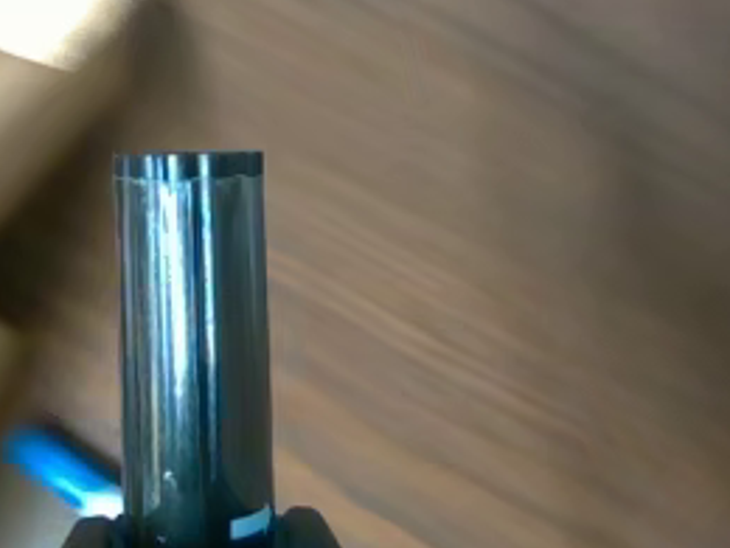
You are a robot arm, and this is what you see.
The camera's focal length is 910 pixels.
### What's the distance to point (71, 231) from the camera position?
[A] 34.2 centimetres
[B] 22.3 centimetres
A

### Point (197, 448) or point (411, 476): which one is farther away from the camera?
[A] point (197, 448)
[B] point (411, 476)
B

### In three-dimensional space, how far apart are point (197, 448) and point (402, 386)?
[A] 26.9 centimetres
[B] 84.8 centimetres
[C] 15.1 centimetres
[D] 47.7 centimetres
A

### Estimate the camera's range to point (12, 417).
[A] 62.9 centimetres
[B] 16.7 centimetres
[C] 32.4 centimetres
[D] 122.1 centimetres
C

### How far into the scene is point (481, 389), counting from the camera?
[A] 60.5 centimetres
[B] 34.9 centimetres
B

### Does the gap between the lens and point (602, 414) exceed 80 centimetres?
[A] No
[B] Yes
A

